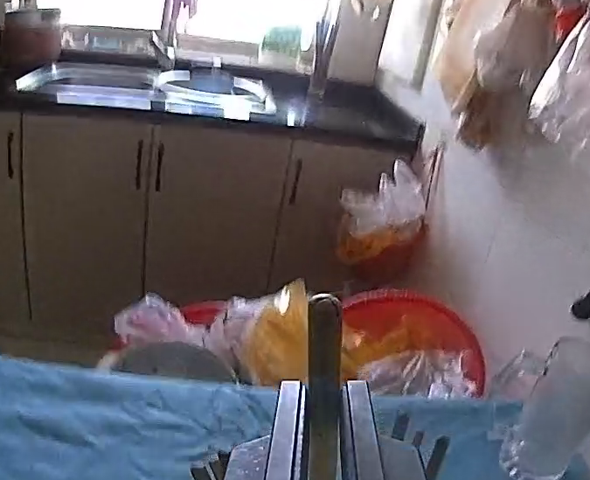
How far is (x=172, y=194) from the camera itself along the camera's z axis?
1.428 meters

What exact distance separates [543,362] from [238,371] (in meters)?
0.545

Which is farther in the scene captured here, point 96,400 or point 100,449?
point 96,400

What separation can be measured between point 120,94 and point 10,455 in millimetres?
1164

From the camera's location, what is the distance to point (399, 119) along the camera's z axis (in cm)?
158.4

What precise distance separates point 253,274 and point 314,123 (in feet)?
1.548

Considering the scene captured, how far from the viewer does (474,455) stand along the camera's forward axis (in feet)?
1.735

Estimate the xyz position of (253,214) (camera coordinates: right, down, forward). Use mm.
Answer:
(-116, -70, 1483)

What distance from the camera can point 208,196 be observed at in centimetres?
144.2

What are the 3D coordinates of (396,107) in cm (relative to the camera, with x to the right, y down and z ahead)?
(31.1, -41.1, 161.7)

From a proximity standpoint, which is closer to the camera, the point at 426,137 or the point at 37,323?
the point at 426,137

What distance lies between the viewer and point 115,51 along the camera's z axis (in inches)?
68.30

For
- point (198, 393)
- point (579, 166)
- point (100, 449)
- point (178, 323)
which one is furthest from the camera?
point (178, 323)

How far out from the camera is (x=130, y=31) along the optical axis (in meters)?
1.802

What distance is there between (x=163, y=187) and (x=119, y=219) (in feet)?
0.520

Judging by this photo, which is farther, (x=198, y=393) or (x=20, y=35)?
(x=20, y=35)

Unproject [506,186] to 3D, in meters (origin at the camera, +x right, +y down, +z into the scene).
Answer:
(0.406, -0.105, 0.978)

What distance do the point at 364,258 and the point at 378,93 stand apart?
758mm

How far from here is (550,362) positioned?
47.0 centimetres

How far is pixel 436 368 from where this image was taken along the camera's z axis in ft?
2.995

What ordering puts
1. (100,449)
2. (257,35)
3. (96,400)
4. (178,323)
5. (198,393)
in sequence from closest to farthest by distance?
(100,449) → (96,400) → (198,393) → (178,323) → (257,35)

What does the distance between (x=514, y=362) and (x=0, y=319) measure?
1.588 meters

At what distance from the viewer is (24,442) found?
43.0 centimetres
